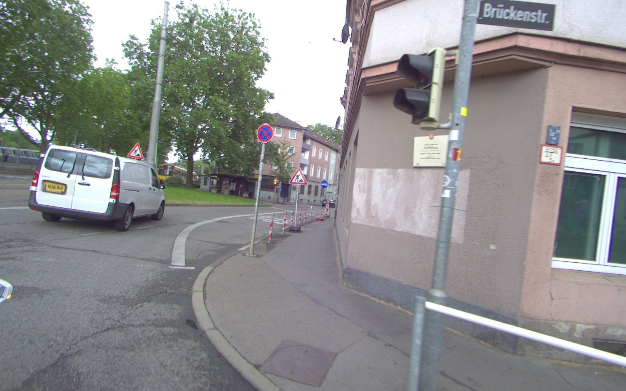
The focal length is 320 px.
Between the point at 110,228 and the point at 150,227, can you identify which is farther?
the point at 150,227

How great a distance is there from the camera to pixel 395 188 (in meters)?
4.80

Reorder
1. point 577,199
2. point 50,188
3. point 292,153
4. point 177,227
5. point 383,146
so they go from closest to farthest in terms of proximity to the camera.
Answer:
1. point 577,199
2. point 383,146
3. point 50,188
4. point 177,227
5. point 292,153

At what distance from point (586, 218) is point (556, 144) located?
1.13 m

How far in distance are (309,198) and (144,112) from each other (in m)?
37.6

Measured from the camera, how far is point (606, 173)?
3866 mm

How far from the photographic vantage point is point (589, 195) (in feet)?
13.0

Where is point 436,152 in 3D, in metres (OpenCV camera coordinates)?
(1.66, -0.67, 4.38)

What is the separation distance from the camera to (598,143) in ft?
12.5

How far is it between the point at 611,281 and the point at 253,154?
37650 mm

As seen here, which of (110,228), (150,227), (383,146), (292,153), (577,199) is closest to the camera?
(577,199)

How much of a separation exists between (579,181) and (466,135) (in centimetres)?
224

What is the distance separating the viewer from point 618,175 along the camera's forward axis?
386 centimetres

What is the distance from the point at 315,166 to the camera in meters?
64.2

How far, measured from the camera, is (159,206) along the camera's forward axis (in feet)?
37.7

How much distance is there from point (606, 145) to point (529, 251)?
167 centimetres

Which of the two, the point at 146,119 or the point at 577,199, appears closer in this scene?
the point at 577,199

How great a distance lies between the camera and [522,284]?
3603 millimetres

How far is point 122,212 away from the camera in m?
8.00

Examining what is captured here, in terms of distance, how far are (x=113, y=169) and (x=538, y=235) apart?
26.7 feet

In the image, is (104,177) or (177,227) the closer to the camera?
(104,177)

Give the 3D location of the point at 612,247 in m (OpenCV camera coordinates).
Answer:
(3.60, 0.50, 3.88)

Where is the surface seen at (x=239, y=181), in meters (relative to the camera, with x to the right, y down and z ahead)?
(-11.01, -3.26, 47.25)
